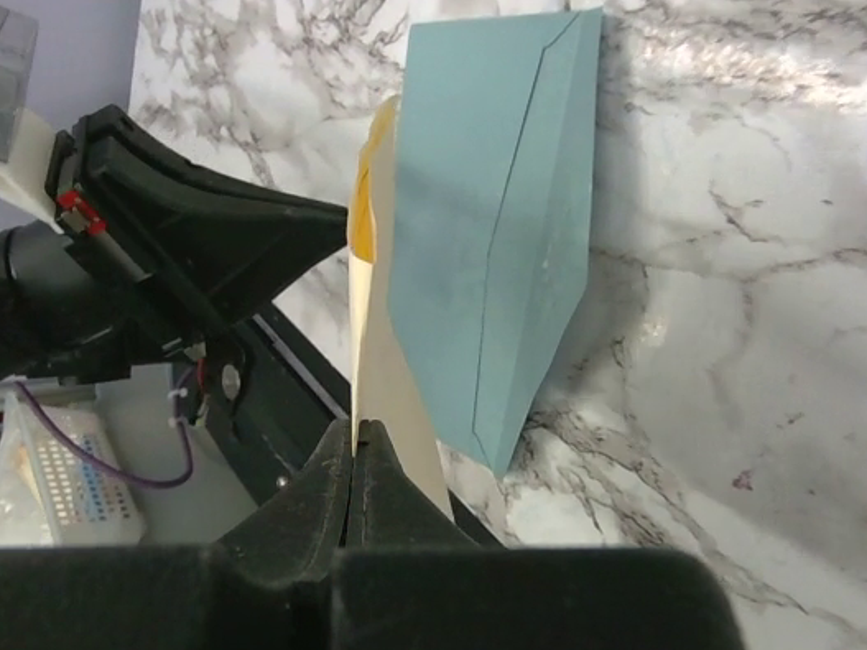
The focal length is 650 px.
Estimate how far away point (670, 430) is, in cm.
26.3
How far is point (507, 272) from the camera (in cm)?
32.0
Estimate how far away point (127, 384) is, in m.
0.769
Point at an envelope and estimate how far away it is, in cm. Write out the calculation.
Location: (500, 91)
Endpoints: (478, 460), (502, 18)
Span in the image = √((502 − 478)² + (460 − 18)²) = 443 px
Physical span ≈ 22.2 cm
Depth = focal length × physical span ÷ span in the image = 650 × 22.2 ÷ 443 = 32.6 cm
